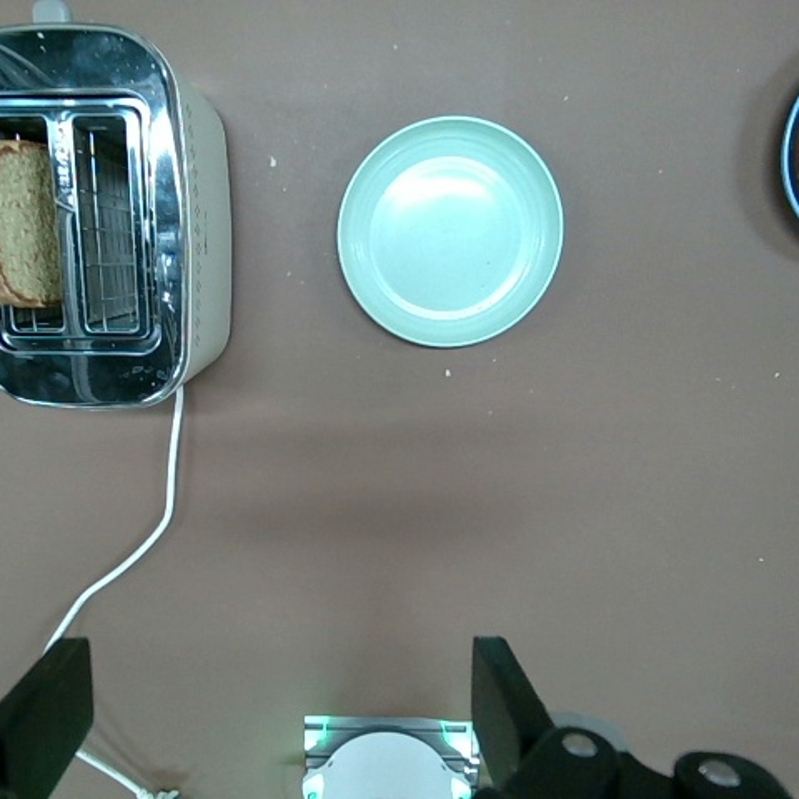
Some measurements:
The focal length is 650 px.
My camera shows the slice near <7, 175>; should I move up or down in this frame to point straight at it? up
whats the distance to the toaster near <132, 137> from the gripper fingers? 35.9cm
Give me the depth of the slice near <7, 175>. 39.8cm
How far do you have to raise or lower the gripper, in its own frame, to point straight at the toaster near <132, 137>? up 21.2cm
